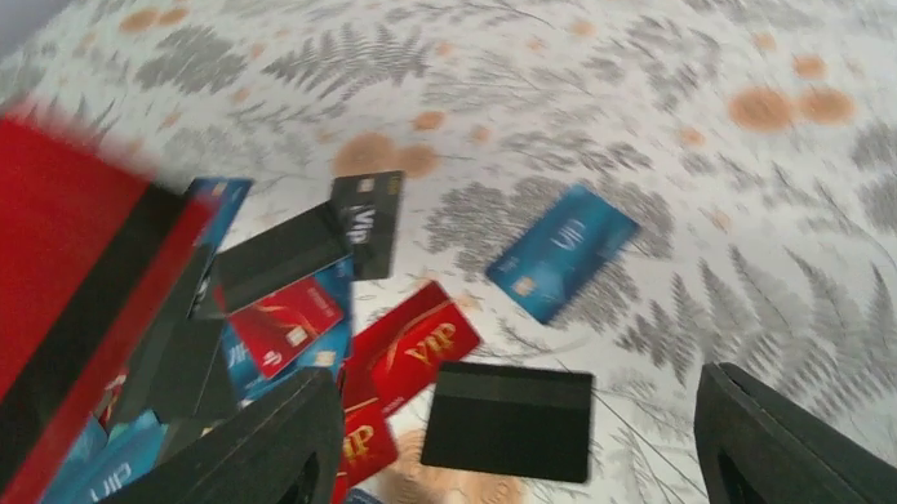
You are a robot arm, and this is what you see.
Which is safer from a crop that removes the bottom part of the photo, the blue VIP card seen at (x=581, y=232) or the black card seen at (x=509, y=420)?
The blue VIP card
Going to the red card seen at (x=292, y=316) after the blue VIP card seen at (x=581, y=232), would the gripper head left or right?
Left
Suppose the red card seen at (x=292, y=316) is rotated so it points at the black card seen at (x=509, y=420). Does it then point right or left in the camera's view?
Right
